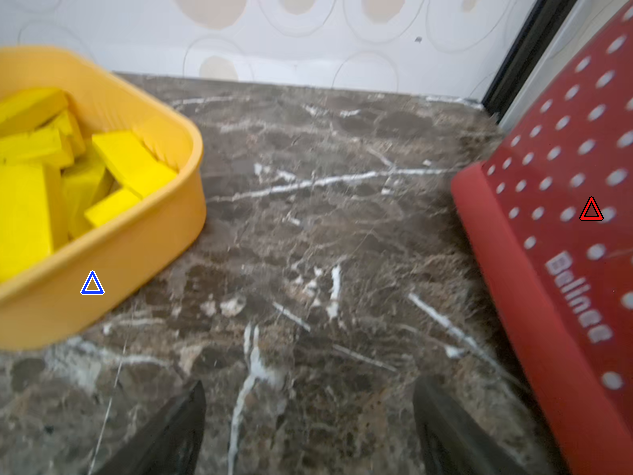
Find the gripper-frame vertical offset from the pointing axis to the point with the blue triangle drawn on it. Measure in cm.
up by 0.7 centimeters
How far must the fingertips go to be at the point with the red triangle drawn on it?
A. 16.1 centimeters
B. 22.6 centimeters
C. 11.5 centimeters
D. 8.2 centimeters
A
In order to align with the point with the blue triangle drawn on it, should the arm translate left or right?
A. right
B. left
B
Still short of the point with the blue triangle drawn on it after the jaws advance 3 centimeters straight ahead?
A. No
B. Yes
B
